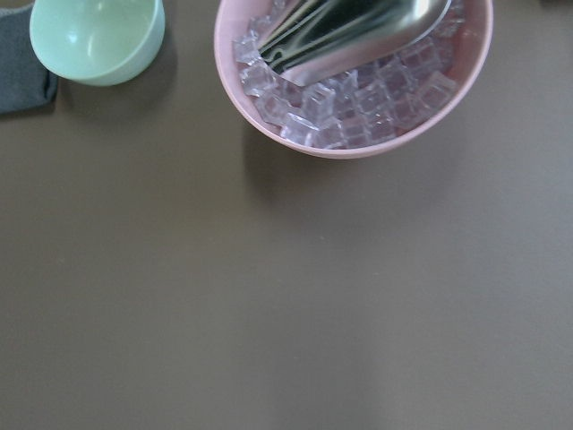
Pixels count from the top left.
The distance from the camera to the surface at (197, 351) is 36.3 centimeters.
The distance from the camera to the surface at (144, 331) is 37.6 centimeters.
The distance from the camera to the surface at (141, 234) is 39.5 centimeters.
The distance from the camera to the surface at (42, 344) is 39.6 centimeters.
The distance from the camera to the surface at (72, 332) is 39.2 centimeters.
